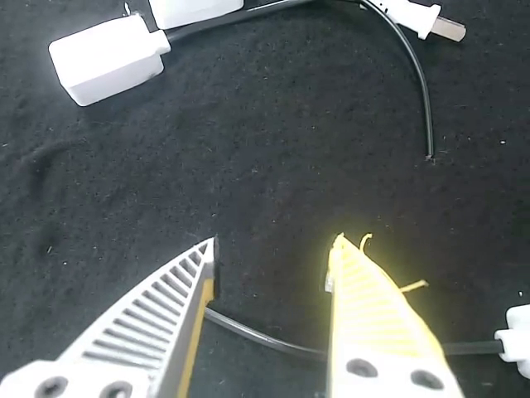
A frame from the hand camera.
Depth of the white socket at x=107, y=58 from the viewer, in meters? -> roughly 0.18 m
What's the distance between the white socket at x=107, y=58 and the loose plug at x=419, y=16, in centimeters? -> roughly 15 cm
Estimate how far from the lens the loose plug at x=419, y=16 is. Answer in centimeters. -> roughly 18 cm
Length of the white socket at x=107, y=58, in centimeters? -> roughly 6 cm
